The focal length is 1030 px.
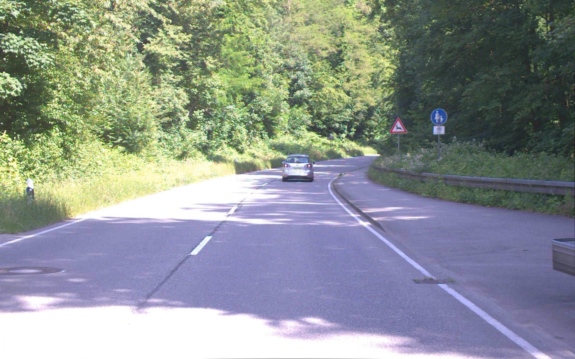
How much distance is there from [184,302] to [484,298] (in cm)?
343

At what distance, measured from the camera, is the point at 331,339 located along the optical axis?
9.07m

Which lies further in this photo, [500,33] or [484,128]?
[484,128]

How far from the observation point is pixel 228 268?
14.7m

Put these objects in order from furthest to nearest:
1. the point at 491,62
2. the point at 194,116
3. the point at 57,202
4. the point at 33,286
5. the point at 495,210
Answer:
the point at 194,116 → the point at 491,62 → the point at 495,210 → the point at 57,202 → the point at 33,286

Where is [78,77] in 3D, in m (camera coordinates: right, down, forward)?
(-6.11, -2.89, 30.24)

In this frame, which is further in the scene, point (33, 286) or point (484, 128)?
point (484, 128)

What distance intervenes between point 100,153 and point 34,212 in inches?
757

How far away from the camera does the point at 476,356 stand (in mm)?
8246

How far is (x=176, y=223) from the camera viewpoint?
2424 cm

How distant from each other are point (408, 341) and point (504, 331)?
3.52 feet

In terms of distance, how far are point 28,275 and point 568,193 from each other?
1466cm

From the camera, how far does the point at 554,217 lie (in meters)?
23.8

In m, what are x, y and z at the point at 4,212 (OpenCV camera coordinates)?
(-6.00, 0.77, 21.86)

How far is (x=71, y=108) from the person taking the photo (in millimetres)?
31281

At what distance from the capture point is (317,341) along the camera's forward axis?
29.0 feet

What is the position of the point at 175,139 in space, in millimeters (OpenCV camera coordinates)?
(-6997, -2257, 64914)

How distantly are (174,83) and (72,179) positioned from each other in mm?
33661

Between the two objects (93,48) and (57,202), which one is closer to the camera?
(57,202)

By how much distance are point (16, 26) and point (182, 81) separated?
3516 centimetres

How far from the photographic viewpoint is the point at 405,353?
8.26 m

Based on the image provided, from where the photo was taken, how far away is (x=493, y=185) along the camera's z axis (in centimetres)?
2880

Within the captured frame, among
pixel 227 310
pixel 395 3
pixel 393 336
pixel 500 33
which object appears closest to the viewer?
pixel 393 336
